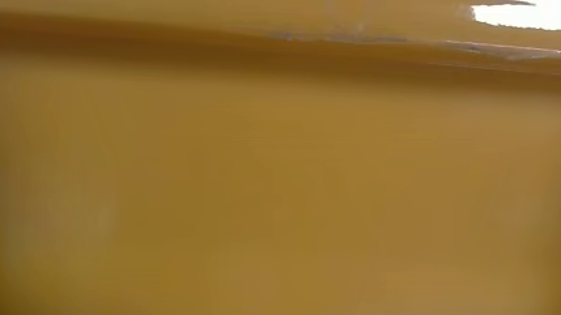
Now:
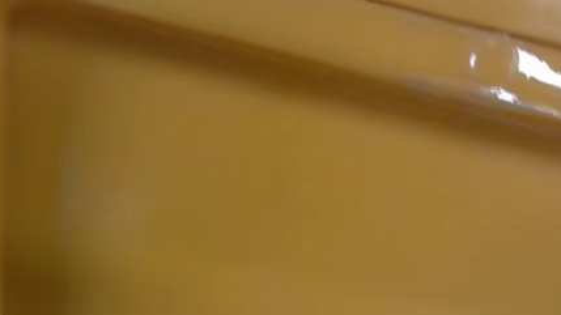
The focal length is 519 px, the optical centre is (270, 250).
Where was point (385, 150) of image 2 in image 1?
[286, 110]
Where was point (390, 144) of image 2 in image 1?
[289, 103]
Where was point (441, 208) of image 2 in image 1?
[355, 158]
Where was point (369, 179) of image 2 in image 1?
[277, 142]
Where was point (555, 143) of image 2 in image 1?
[453, 71]
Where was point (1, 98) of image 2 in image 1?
out of view
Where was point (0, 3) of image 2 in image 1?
out of view
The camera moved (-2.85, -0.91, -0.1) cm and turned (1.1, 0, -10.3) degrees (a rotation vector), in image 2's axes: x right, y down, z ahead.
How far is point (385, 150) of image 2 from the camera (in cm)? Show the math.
Same point in image 1: (286, 110)
Lens distortion: small
Corrected for the turn = (286, 110) rotated by (-1.1, 0, 10.3) degrees = (310, 126)
Parallax in x = 310 - 385 = -75 px
Pixels from centre = 310 - 270 = 40 px
Depth = (focal length × move right - pixels from centre × move ahead) / parallax = (519 × (-2.85) - 40 × (-0.1)) / (-75) = (-1479.15 - (-4)) / (-75) = -1475.15 / (-75) = 19.7 cm
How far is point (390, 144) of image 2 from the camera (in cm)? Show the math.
Same point in image 1: (289, 103)
Lens distortion: small
Corrected for the turn = (289, 103) rotated by (-1.1, 0, 10.3) degrees = (314, 119)
Parallax in x = 314 - 390 = -76 px
Pixels from centre = 314 - 270 = 44 px
Depth = (focal length × move right - pixels from centre × move ahead) / parallax = (519 × (-2.85) - 44 × (-0.1)) / (-76) = (-1479.15 - (-4.4)) / (-76) = -1474.75 / (-76) = 19.4 cm
